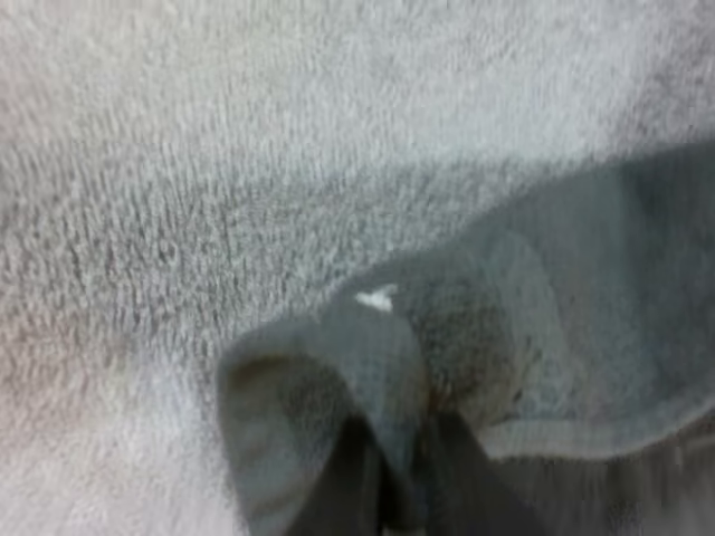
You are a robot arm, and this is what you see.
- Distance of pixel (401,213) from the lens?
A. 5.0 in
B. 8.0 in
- B
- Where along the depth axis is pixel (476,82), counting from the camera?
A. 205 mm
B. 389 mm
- A
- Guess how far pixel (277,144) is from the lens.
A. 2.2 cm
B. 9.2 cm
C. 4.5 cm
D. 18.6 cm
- D
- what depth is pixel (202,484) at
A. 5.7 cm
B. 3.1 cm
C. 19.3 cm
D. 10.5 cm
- C
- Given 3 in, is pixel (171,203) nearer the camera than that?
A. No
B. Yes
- A
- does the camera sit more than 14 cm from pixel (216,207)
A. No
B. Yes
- B
